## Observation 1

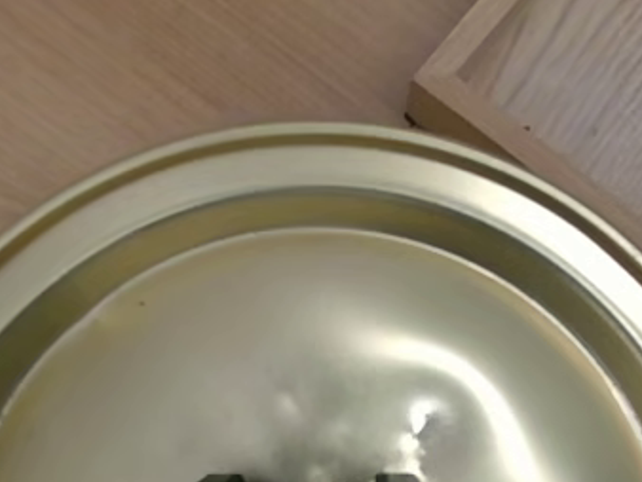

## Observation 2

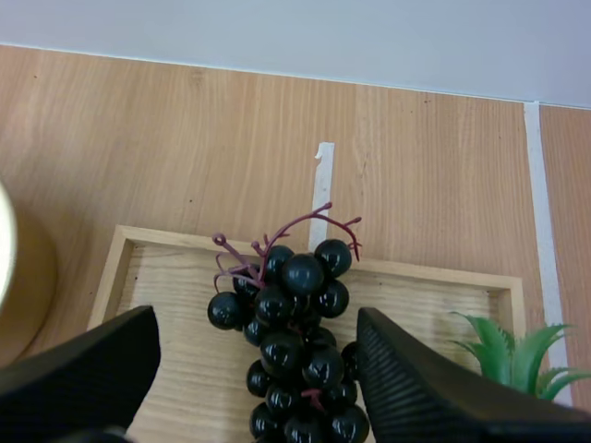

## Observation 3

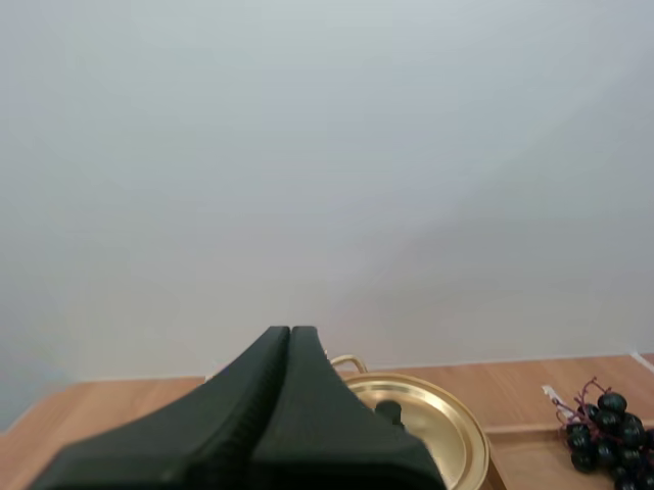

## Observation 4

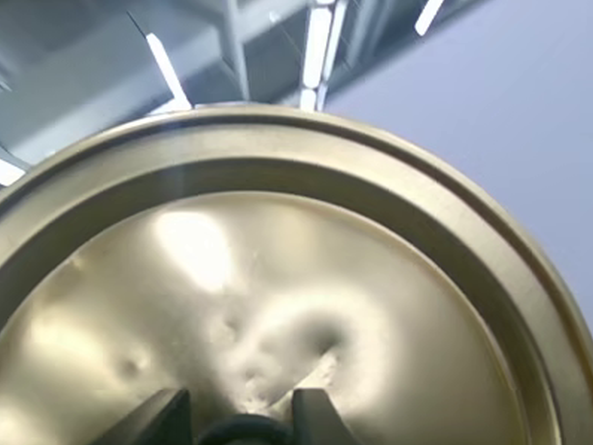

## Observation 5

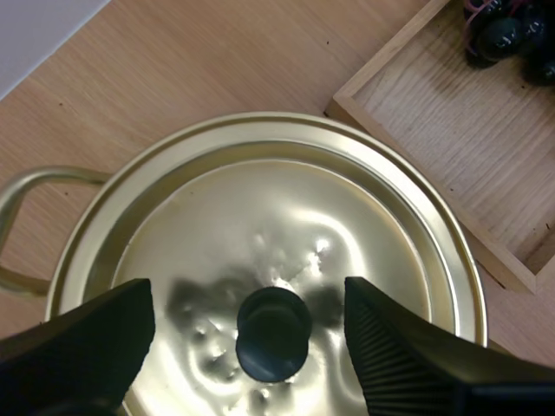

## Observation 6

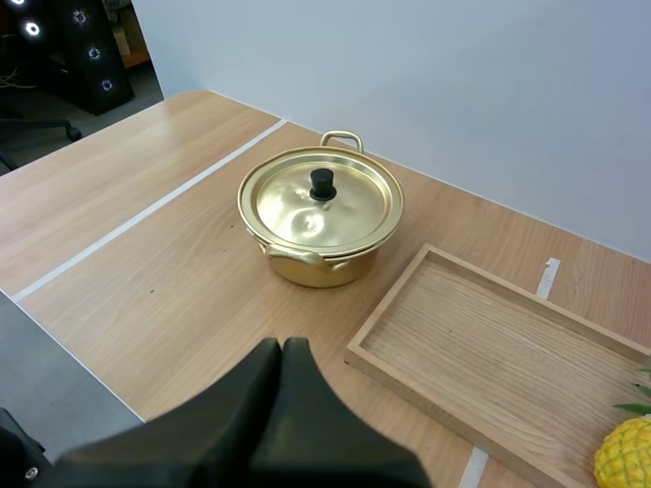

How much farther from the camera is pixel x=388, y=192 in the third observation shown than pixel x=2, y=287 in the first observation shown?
34.9 cm

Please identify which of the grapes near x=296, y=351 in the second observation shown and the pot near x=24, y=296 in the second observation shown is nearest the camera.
the grapes

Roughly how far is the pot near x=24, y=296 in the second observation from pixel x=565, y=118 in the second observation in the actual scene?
approximately 40.2 cm

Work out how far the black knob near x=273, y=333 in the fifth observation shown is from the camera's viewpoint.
approximately 10.5 cm

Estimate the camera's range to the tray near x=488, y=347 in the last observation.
approximately 36.7 cm

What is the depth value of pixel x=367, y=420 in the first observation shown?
approximately 13.9 cm

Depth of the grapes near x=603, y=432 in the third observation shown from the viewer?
approximately 37.4 cm

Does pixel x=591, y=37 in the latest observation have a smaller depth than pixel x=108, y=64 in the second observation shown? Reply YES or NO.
NO

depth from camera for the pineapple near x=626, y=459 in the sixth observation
approximately 25.9 cm

